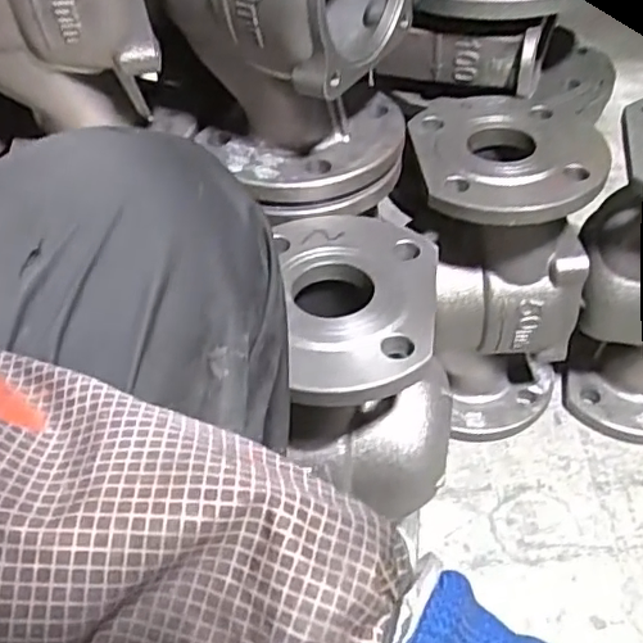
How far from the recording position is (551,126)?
22.60 inches

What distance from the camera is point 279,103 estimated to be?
1.631 ft

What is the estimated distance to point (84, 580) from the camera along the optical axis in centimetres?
15.3

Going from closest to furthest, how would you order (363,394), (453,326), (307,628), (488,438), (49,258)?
(307,628), (49,258), (363,394), (453,326), (488,438)

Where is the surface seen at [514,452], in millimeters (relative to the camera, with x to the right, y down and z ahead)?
(178, 121, 682)

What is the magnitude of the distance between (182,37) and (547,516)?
479mm

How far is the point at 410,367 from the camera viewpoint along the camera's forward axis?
412 millimetres

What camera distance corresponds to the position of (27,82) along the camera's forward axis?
0.498 metres

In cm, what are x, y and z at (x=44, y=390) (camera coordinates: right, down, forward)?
(-7.4, 1.8, 19.5)

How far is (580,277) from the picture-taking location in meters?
0.581

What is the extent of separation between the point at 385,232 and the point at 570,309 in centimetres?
19.6

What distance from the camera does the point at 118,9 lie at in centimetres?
45.6

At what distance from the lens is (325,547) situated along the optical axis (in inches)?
6.46

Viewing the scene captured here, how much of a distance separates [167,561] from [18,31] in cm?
40.5

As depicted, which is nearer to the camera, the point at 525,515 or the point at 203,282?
the point at 203,282

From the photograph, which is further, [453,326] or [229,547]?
[453,326]

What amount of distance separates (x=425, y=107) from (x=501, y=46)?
0.077 m

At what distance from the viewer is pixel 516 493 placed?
0.654m

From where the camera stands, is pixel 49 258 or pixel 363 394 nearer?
pixel 49 258

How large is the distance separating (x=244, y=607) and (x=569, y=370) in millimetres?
611

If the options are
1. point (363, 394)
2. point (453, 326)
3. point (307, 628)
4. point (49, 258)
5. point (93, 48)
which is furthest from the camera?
point (453, 326)

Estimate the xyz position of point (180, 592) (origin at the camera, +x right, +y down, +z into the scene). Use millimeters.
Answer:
(-32, 61, 166)

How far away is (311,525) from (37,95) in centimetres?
44.5
